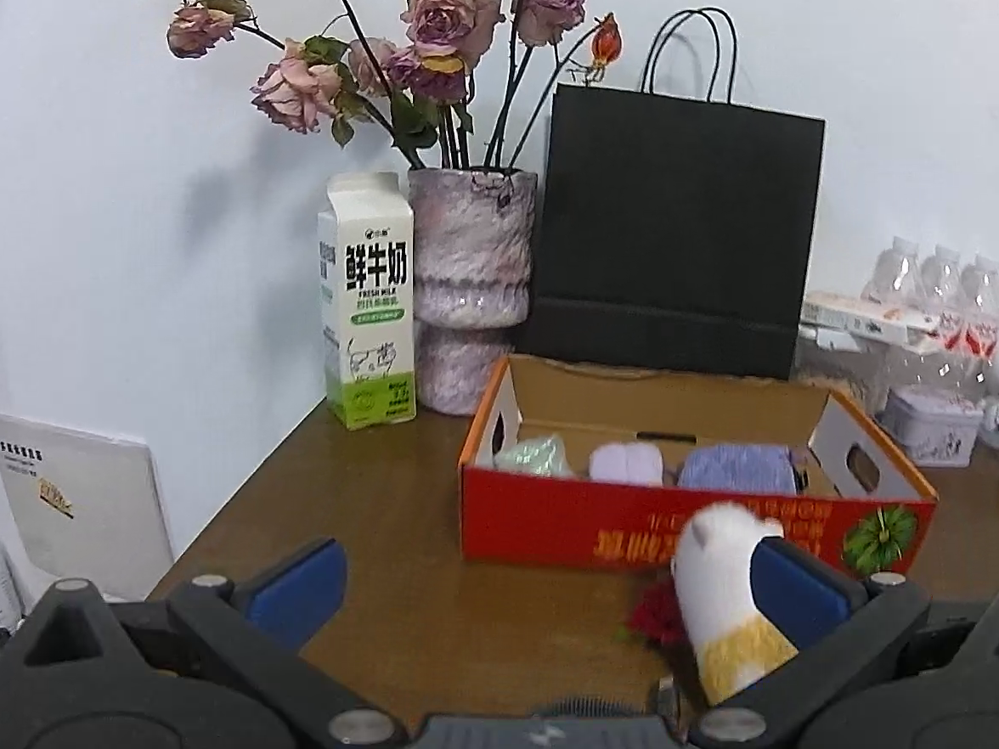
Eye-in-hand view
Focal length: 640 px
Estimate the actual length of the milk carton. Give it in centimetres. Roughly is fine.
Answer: 23
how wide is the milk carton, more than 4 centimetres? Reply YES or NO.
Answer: YES
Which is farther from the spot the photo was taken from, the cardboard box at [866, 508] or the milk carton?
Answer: milk carton
